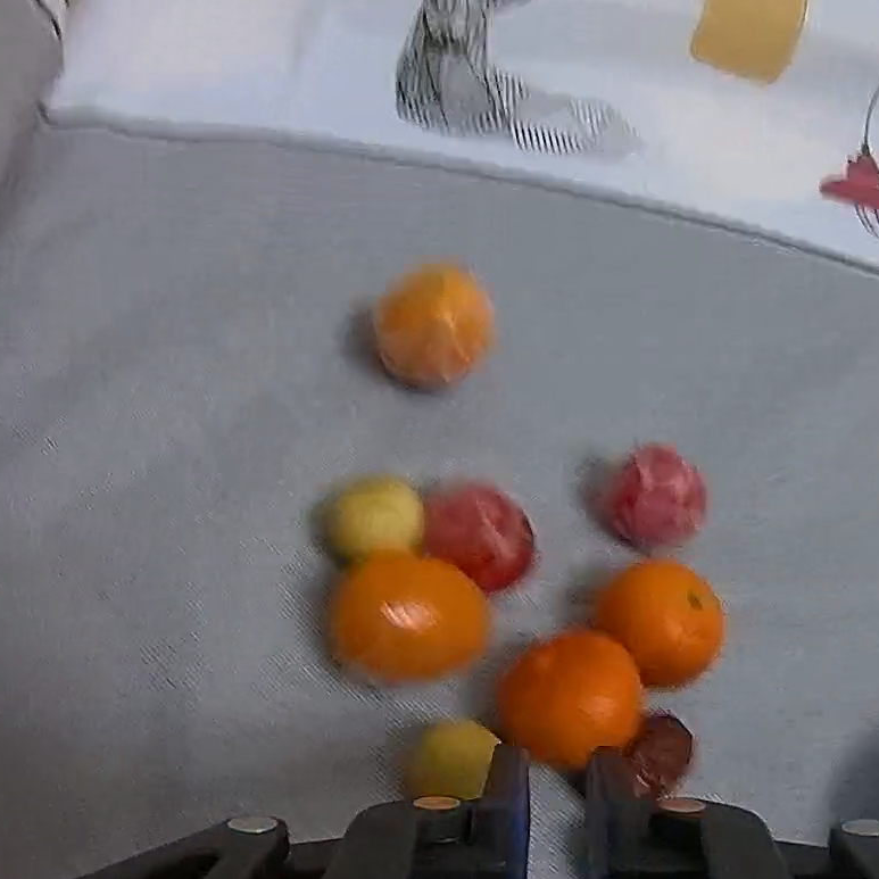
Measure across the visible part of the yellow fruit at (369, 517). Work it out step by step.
True size ≈ 2.7 cm
Edge pixels: (324, 528), (423, 506)
Size in pixels = √((423 - 324)² + (528 - 506)²) = 101 px
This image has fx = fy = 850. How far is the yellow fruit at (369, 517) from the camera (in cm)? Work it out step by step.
Distance from the camera = focal length · true size / size in pixels = 850 · 2.7 / 101 = 22.7 cm
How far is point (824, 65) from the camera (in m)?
0.418
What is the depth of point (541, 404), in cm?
28.8
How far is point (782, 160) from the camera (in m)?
0.425
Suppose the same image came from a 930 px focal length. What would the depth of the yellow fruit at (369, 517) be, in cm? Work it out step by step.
Distance from the camera = focal length · true size / size in pixels = 930 · 2.7 / 101 = 24.9 cm
